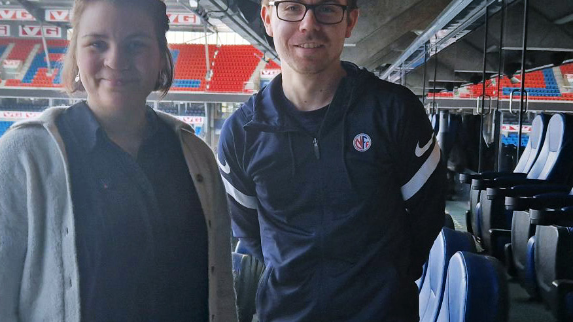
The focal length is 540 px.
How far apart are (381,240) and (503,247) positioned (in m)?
2.51

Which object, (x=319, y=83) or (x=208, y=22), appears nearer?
(x=319, y=83)

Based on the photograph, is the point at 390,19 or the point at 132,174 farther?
the point at 390,19

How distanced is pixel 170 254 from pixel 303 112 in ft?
1.21

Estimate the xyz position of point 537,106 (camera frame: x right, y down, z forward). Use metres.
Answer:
(7.71, -1.69, 17.22)

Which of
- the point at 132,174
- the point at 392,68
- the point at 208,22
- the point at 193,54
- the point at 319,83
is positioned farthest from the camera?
the point at 193,54

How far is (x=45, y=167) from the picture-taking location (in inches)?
29.9

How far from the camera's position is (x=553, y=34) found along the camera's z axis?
449 centimetres

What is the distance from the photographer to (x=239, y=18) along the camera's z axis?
4497mm

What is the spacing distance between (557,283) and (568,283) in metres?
0.03

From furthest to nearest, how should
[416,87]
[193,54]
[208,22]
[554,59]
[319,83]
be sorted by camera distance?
[193,54] > [416,87] > [554,59] > [208,22] > [319,83]

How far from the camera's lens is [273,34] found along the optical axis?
1037 mm

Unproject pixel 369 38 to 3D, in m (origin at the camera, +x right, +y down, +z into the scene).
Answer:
(1.19, -1.78, 7.88)

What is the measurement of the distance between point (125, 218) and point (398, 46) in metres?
9.68

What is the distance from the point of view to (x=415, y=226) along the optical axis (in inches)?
40.6

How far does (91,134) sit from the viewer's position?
81 centimetres

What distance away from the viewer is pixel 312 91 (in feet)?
3.37

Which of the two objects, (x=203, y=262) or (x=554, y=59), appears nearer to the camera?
(x=203, y=262)

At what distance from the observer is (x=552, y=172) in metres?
3.19

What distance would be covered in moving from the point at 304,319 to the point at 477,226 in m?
2.95

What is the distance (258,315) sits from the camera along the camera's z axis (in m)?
1.09

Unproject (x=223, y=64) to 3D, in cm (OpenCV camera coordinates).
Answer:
(-264, -401, 2236)

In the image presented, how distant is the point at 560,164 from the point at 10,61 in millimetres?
22843
